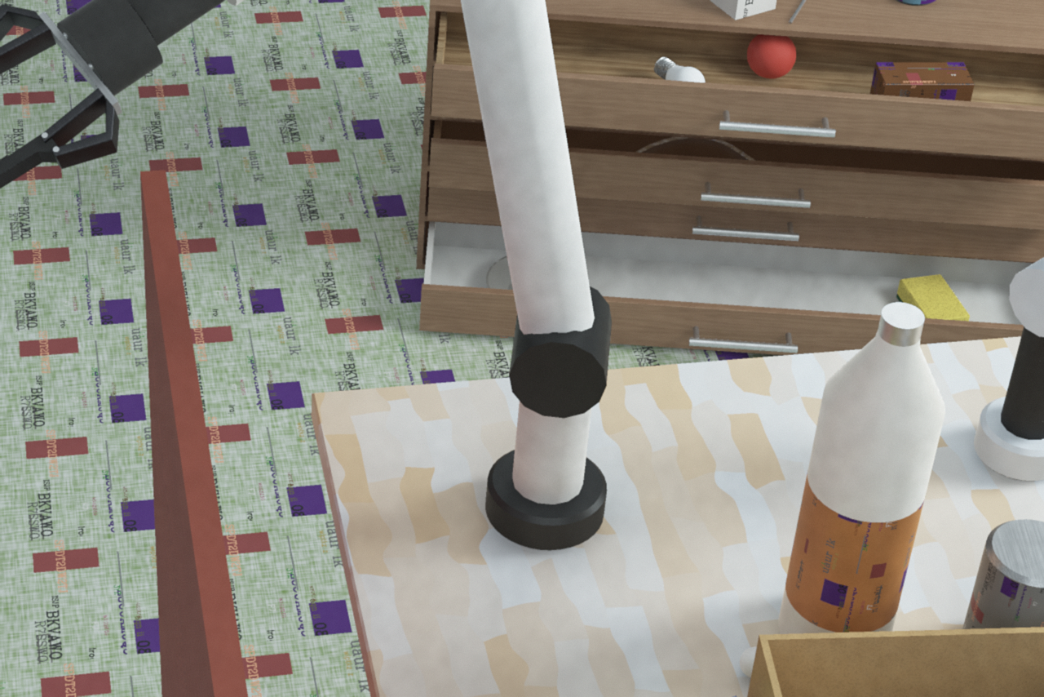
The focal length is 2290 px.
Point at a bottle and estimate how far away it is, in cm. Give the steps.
Location: (864, 485)
Edges: (810, 461), (927, 485)
Apparent size = sqrt((927 - 810)**2 + (485 - 461)**2) = 119 px
Real size ~ 8.6 cm
Distance from the camera = focal length * real size / apparent size = 2290 * 8.6 / 119 = 165.5 cm
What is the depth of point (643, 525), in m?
1.868
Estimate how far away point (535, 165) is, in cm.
162.9
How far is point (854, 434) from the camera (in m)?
1.617
